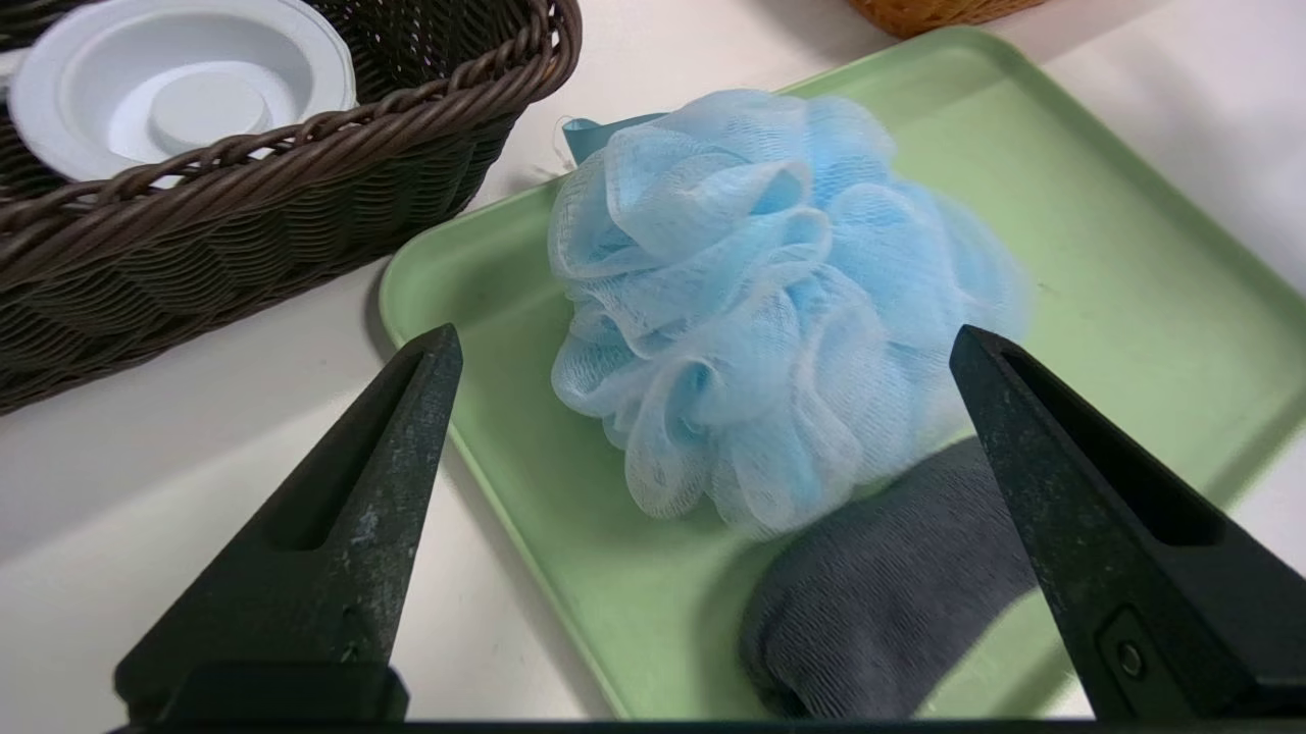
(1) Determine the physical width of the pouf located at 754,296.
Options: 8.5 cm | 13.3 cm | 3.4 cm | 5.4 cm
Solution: 13.3 cm
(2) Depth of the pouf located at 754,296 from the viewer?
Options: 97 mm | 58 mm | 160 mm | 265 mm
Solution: 160 mm
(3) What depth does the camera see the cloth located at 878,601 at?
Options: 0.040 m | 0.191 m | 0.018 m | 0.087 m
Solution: 0.191 m
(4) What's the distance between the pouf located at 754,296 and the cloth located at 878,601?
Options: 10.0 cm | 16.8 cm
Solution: 10.0 cm
